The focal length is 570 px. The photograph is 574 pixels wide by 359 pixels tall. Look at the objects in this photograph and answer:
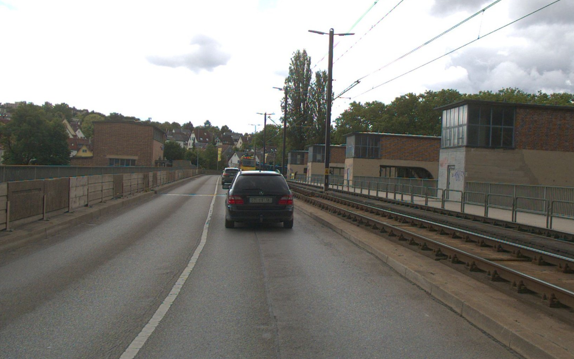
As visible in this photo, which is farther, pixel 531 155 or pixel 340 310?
pixel 531 155

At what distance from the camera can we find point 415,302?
671cm

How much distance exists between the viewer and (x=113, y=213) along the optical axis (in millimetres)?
17751

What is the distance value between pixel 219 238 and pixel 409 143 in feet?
161

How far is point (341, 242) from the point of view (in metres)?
12.1

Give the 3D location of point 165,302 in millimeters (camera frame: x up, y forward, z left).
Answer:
(-1360, 6687, 1415)

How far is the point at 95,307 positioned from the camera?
6446mm

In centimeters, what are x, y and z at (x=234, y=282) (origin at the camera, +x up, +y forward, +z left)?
(-136, 788, 72)

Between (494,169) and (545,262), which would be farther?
(494,169)

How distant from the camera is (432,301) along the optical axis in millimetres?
6776

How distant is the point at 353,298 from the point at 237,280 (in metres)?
1.87

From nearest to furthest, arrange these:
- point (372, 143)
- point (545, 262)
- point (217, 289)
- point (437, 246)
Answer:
point (217, 289)
point (545, 262)
point (437, 246)
point (372, 143)

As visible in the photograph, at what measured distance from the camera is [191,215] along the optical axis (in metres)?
18.2

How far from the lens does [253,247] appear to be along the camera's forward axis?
37.9 ft

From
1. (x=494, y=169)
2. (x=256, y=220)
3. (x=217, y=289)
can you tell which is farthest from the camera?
(x=494, y=169)

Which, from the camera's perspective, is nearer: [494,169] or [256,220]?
[256,220]

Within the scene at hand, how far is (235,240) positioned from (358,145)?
4734cm

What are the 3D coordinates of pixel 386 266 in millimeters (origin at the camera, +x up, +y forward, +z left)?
(-1341, 9241, -1615)

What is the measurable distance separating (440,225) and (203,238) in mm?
6104

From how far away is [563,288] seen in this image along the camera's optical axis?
7.45 meters

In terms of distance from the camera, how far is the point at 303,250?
11.0 metres

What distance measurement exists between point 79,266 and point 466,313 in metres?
5.85

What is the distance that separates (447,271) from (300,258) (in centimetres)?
267
